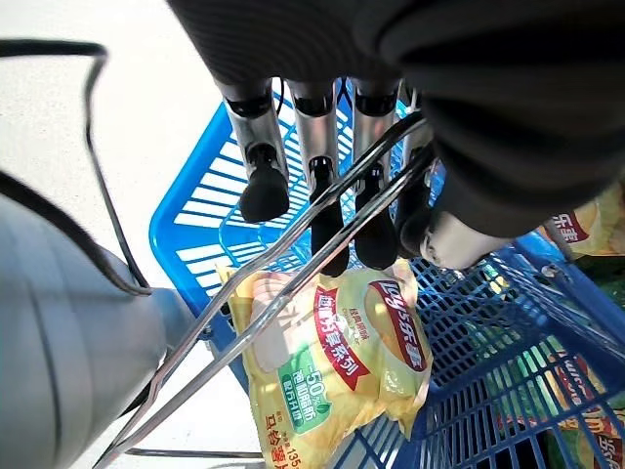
what is distance of point (387, 169) to the camera
Report lengths in cm. A rough figure will do. -> Point (387, 169) has a depth from the camera of 12 cm.
What's the range from the camera to point (334, 362), in cm? A rough figure will do. -> The camera is separated from point (334, 362) by 24 cm.
Say the depth of point (280, 55). Report lengths in cm. A rough figure will do. -> Point (280, 55) appears at a camera distance of 7 cm.
As seen in the photo, which lies farther from the camera: point (532, 402) or point (79, 420)? -> As for point (532, 402) and point (79, 420), the farther away is point (532, 402).
What is the distance between point (324, 286) and point (334, 362), measured point to point, in cm? A rough figure will do. -> The distance of point (324, 286) from point (334, 362) is about 6 cm.
